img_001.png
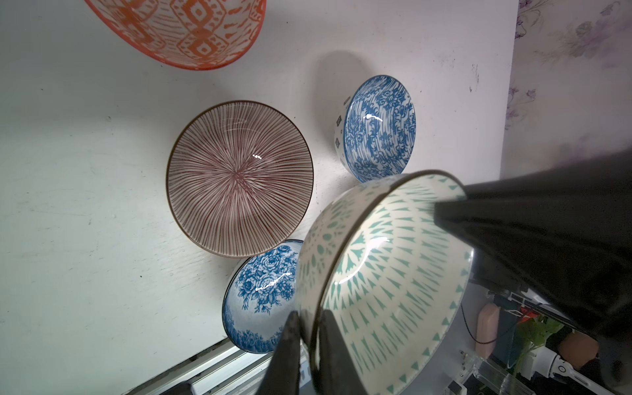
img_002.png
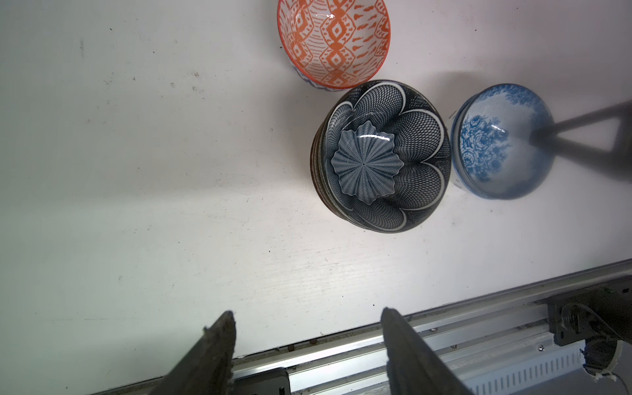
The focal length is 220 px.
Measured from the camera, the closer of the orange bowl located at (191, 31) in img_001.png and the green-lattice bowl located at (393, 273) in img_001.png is the green-lattice bowl.
